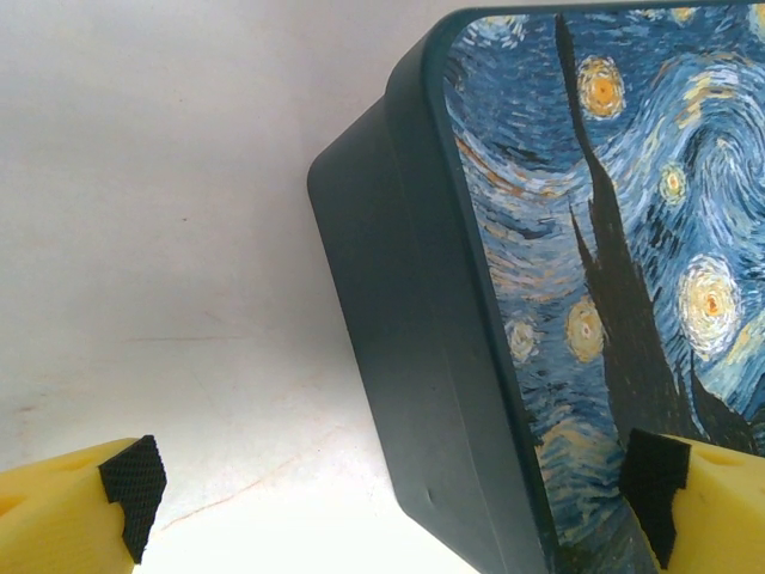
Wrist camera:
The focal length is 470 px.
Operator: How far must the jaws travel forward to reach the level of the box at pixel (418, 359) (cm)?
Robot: 1.8 cm
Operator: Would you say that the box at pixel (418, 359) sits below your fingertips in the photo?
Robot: no
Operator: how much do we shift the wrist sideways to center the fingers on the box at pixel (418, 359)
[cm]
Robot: 0.6 cm right
